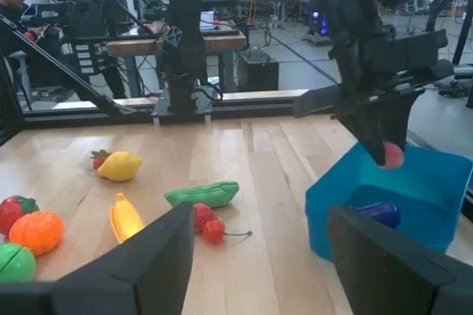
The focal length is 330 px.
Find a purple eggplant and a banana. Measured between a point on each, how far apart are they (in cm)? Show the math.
Purple eggplant: at (383, 212), depth ~ 35.2 cm
Banana: at (126, 220), depth ~ 35.5 cm
Gap across the image ~ 27.9 cm
Depth gap = 35.5 - 35.2 = 0.3 cm
Distance = sqrt(gap across the image**2 + depth gap**2) = sqrt(27.9**2 + 0.3**2) = 27.9 cm
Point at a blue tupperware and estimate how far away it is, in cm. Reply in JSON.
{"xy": [425, 187], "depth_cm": 41.1}
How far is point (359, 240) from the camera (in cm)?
8.6
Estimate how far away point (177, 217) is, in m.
0.092
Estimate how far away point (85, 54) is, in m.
1.965
